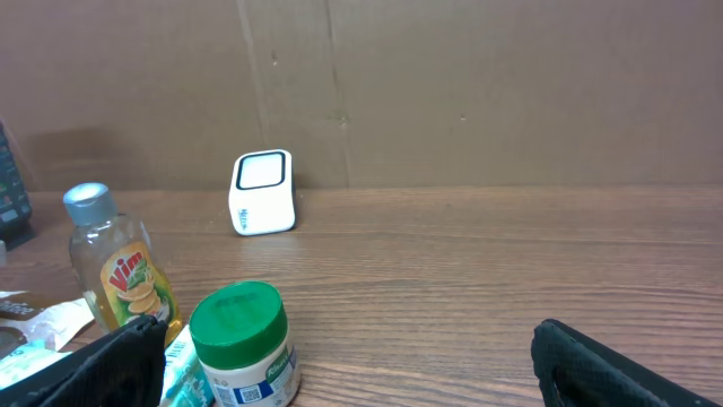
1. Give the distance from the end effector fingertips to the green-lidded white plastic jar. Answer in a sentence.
The straight-line distance between the gripper tips and the green-lidded white plastic jar is 0.183 meters.
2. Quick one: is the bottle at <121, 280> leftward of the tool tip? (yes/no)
yes
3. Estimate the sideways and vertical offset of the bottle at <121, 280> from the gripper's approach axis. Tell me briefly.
Shift 0.201 meters left and 0.116 meters down.
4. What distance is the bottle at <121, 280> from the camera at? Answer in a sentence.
The camera's distance to the bottle at <121, 280> comes out to 0.306 meters.
